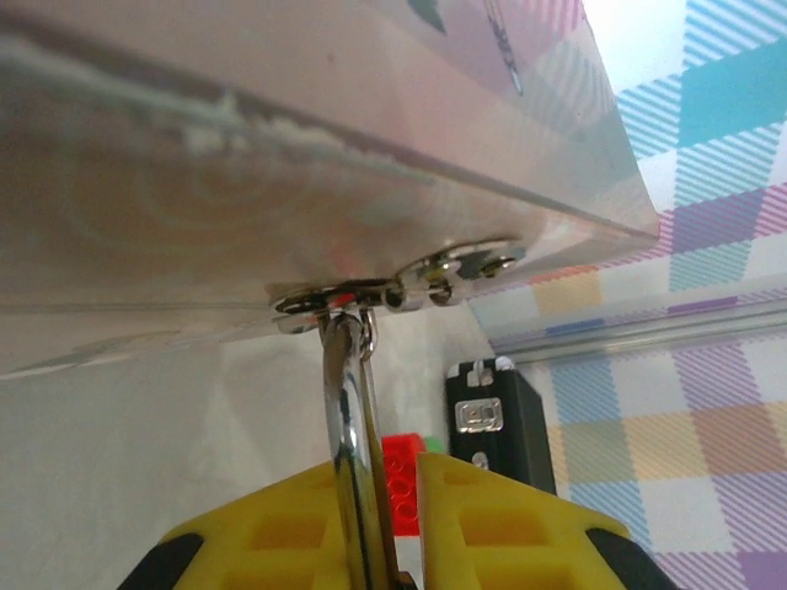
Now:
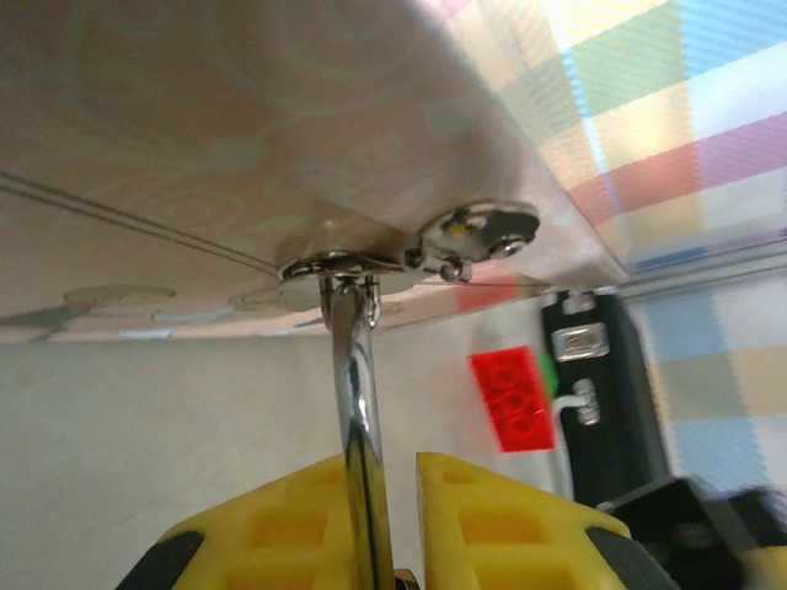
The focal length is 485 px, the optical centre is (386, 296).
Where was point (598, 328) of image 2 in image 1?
[494, 403]
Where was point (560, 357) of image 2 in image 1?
[461, 428]
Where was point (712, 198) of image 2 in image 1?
[609, 277]
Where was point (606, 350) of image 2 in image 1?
[501, 425]
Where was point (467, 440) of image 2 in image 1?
hidden
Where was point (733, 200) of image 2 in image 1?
[626, 280]
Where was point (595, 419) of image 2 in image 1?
hidden
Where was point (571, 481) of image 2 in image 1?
hidden
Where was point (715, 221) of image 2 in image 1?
[611, 297]
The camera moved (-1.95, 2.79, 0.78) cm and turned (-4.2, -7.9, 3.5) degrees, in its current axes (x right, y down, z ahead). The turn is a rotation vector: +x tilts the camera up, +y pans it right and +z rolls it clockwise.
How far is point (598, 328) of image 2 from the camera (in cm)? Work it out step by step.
Same point in image 1: (494, 403)
Lens distortion: small
Without the rotation = (494, 403) rotated by (4.2, 7.9, -3.5) degrees = (570, 361)
Disparity in y = 361 − 328 = 33 px
Pixels from centre = 361 − 296 = 65 px
Depth = (focal length × move down − pixels from centre × move ahead) / disparity = (485 × 2.79 − 65 × 0.78) / 33 = (1353.15 − 50.7) / 33 = 1302.45 / 33 = 39.5 cm
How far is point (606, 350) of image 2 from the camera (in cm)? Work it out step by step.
Same point in image 1: (501, 425)
Lens distortion: small
Without the rotation = (501, 425) rotated by (4.2, 7.9, -3.5) degrees = (579, 383)
Disparity in y = 383 − 350 = 33 px
Pixels from centre = 383 − 296 = 87 px
Depth = (focal length × move down − pixels from centre × move ahead) / disparity = (485 × 2.79 − 87 × 0.78) / 33 = (1353.15 − 67.86) / 33 = 1285.29 / 33 = 38.9 cm
